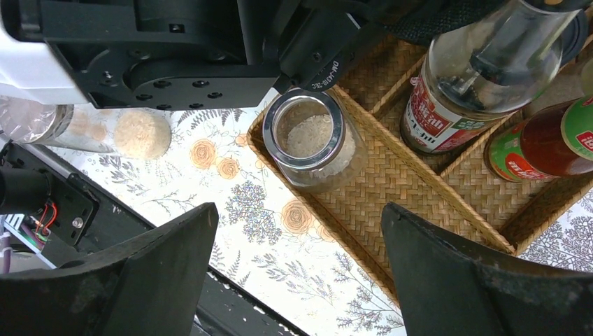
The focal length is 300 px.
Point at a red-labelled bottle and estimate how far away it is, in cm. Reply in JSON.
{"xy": [542, 150], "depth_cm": 20.7}
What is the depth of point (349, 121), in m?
0.250
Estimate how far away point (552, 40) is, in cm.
12.8
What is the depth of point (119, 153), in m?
0.354
